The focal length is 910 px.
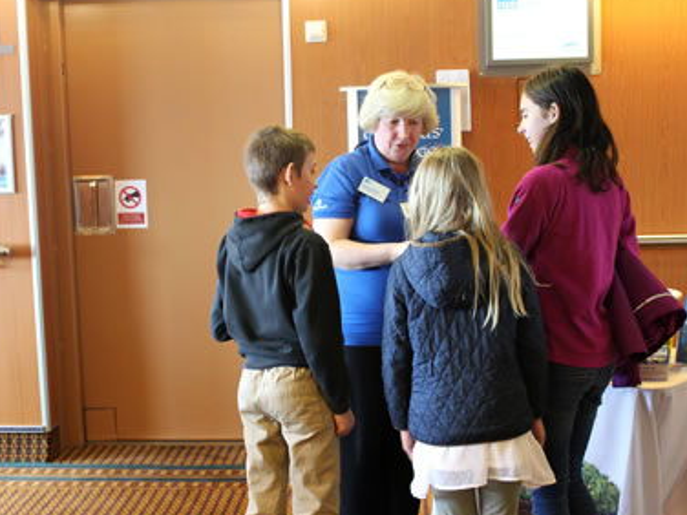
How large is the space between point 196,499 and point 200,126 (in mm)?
1715

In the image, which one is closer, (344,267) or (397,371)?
(397,371)

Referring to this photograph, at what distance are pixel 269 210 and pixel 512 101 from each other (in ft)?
6.47

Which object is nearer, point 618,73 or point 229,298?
point 229,298

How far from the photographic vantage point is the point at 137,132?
4328 millimetres

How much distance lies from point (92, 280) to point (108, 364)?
1.38 feet

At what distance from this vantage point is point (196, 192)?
14.2ft

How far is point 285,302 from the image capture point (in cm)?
232

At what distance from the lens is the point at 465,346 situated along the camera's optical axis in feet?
7.04

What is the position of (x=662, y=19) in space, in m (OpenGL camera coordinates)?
(1.37, 1.02, -3.93)

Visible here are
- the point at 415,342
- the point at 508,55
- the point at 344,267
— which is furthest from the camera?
the point at 508,55

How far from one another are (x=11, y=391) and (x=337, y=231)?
2.30m

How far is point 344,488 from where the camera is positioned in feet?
9.47

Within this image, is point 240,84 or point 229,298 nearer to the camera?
point 229,298

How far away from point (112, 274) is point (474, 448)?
271 cm

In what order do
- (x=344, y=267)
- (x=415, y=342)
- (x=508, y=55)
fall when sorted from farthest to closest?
(x=508, y=55) > (x=344, y=267) > (x=415, y=342)

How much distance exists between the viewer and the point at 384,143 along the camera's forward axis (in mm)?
2734

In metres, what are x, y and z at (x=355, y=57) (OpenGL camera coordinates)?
(0.05, 0.88, -4.04)

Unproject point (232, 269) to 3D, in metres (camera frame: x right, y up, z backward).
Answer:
(-0.29, -0.03, -2.39)

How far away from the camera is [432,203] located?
2158mm

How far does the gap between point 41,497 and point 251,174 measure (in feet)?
6.98

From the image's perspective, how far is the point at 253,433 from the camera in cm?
242

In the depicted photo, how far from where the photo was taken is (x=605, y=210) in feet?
7.78
